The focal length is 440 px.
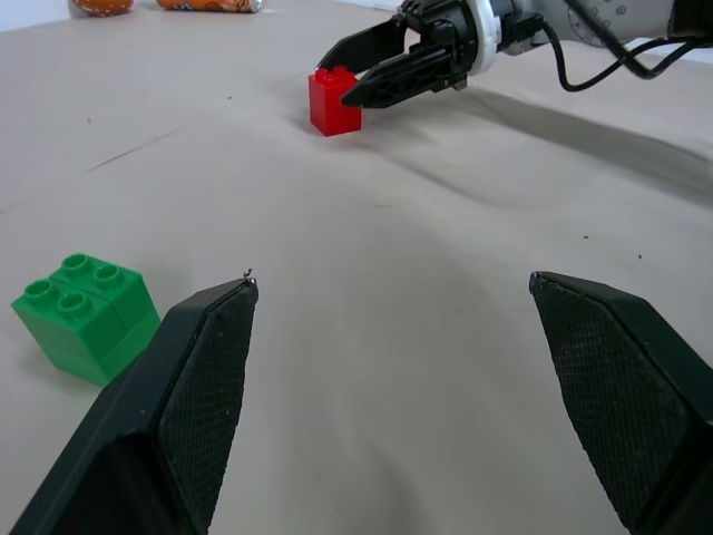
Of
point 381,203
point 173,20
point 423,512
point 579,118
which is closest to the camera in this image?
point 423,512

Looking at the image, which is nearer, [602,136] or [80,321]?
[80,321]

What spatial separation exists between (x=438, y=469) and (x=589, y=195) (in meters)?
0.218

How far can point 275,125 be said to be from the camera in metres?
0.358

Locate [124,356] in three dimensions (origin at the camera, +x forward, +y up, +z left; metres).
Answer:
(0.171, -0.034, 0.091)

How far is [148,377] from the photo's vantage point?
63 millimetres

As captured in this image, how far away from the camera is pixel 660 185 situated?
0.974 ft

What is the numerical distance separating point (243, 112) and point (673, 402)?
37.7 centimetres

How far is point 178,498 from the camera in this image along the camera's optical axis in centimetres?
6.2

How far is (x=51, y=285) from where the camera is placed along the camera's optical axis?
15.5 cm

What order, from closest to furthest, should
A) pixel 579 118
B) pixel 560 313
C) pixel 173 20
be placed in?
pixel 560 313
pixel 579 118
pixel 173 20

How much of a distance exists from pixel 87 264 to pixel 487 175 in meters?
0.245

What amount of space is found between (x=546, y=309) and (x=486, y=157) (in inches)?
9.79

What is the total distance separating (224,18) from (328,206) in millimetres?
526

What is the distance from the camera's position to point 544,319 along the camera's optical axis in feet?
0.326

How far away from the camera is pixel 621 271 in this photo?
22.9cm

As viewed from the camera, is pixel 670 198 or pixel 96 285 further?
pixel 670 198

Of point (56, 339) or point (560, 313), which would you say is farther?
point (56, 339)

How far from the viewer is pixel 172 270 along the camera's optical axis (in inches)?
8.87

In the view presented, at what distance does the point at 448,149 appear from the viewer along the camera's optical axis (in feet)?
1.090

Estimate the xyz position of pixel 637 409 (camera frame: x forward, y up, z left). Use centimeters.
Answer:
(6.5, -2.1, -4.2)

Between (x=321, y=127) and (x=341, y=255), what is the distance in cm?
14.6

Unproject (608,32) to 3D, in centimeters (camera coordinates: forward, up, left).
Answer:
(29.2, 15.9, -17.0)
